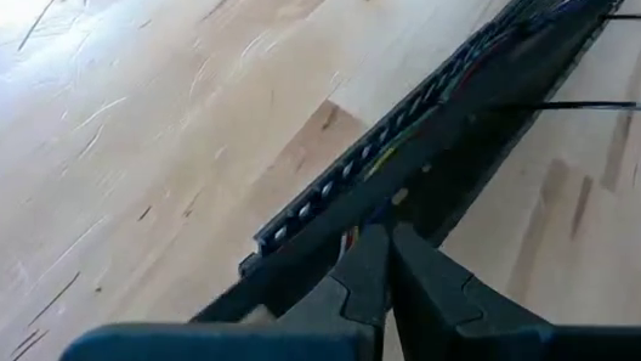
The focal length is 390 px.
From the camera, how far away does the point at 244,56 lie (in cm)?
23.0

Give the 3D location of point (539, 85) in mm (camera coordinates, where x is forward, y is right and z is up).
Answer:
(248, 145, 63)

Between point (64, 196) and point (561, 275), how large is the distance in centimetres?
24.4

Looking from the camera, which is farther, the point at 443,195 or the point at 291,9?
the point at 291,9

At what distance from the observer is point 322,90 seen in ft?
0.74

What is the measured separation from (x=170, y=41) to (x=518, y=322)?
0.747 feet

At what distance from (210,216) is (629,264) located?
0.23m

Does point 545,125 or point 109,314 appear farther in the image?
point 545,125

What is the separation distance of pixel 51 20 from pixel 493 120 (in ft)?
0.84

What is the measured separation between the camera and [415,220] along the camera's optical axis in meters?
0.19

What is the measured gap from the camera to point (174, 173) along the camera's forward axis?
192 mm

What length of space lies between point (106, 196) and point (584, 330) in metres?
0.19

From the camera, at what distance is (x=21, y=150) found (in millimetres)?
187

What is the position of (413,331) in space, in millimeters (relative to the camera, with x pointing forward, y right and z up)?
(79, 19, -30)

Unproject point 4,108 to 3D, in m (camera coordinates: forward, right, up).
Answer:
(0.195, -0.150, 0.034)

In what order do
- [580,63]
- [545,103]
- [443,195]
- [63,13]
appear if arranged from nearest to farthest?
[443,195]
[63,13]
[545,103]
[580,63]

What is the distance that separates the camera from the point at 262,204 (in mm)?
192

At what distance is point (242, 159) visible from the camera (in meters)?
0.20

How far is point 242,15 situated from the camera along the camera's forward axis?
0.799 feet

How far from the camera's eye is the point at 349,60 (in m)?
0.24

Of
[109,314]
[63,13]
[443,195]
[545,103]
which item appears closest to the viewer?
[109,314]

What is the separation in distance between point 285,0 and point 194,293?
0.19 metres
